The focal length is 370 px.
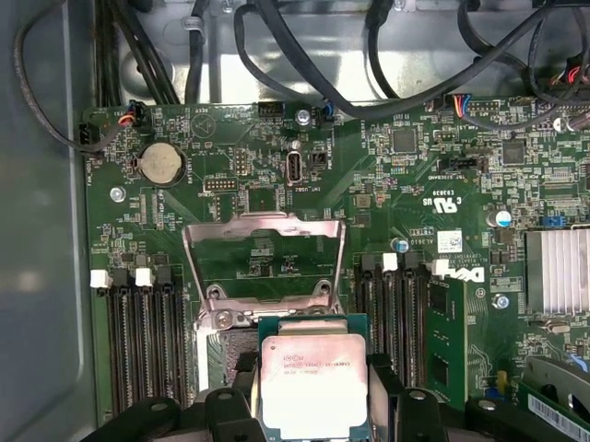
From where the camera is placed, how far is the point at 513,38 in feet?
0.553

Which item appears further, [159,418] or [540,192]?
[540,192]

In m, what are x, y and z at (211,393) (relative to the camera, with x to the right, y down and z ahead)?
(-0.024, 0.051, 0.110)

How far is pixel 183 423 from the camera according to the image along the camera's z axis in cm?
10.4

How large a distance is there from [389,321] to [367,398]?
0.046 metres

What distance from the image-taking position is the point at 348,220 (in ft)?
0.614

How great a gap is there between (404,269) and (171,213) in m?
0.118

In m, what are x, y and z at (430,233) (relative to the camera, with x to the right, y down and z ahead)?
(0.071, 0.004, 0.189)

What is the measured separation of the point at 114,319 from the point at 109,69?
0.434ft

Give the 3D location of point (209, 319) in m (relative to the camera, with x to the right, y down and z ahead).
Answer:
(-0.041, 0.047, 0.182)

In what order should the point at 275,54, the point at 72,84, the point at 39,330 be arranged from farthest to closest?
the point at 275,54, the point at 72,84, the point at 39,330

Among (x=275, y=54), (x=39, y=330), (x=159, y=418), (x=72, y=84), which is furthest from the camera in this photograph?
(x=275, y=54)

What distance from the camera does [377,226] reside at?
18.8cm

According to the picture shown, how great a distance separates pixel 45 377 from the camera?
15.0 centimetres

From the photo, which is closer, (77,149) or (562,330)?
(77,149)

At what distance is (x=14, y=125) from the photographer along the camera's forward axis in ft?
0.454

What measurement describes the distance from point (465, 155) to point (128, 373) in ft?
0.671

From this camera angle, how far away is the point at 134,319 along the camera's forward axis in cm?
18.1

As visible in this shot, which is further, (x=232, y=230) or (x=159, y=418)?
(x=232, y=230)

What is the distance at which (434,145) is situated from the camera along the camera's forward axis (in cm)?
18.8

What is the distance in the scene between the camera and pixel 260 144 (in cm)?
18.5

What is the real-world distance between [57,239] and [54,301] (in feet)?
0.090

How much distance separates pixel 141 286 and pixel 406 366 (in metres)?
0.137
